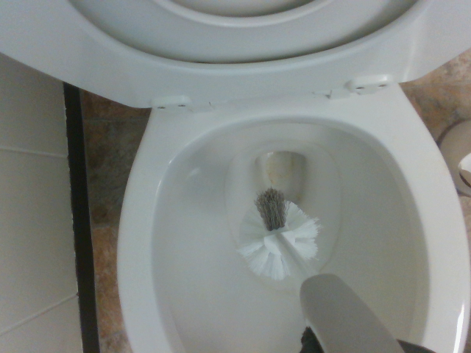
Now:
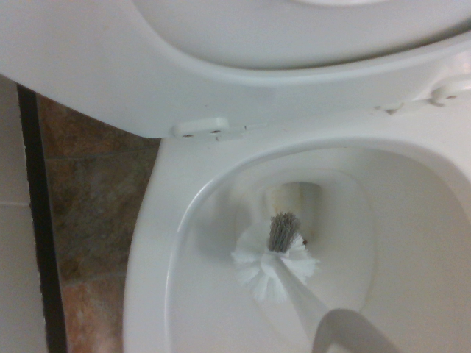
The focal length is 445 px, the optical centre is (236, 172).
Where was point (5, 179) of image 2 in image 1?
[47, 133]
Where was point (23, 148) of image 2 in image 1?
[64, 109]
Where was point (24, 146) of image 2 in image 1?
[66, 107]
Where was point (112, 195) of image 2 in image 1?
hidden
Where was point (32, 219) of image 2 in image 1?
[69, 169]
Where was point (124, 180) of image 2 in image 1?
hidden
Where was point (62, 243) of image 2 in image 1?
[94, 191]
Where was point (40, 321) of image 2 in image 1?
[72, 253]
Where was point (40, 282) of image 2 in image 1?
[73, 222]
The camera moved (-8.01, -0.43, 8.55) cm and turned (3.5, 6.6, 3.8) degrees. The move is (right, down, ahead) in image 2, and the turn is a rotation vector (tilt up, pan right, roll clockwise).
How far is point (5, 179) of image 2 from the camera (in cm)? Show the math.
Same point in image 1: (47, 133)
Lens distortion: small
Without the rotation = (47, 133) rotated by (-3.5, -6.6, -3.8) degrees = (-18, 174)
Shift in x = -18 - 5 = -23 px
Pixels from centre = -18 - 236 = -254 px
Depth = (focal length * move right - pixels from centre * move ahead) / shift = (445 * (-8.01) - (-254) * 8.55) / (-23) = (-3564.45 - (-2171.7)) / (-23) = -1392.75 / (-23) = 60.6 cm
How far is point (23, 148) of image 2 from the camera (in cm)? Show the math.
Same point in image 1: (64, 109)
Lens distortion: small
Without the rotation = (64, 109) rotated by (-3.5, -6.6, -3.8) degrees = (0, 148)
Shift in x = 0 - 23 = -23 px
Pixels from centre = 0 - 236 = -236 px
Depth = (focal length * move right - pixels from centre * move ahead) / shift = (445 * (-8.01) - (-236) * 8.55) / (-23) = (-3564.45 - (-2017.8)) / (-23) = -1546.65 / (-23) = 67.2 cm
